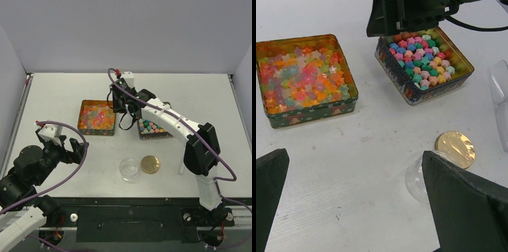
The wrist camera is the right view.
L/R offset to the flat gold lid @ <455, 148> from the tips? Right by 0.19 metres.
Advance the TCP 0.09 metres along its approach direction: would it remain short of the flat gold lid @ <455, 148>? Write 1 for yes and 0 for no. 1
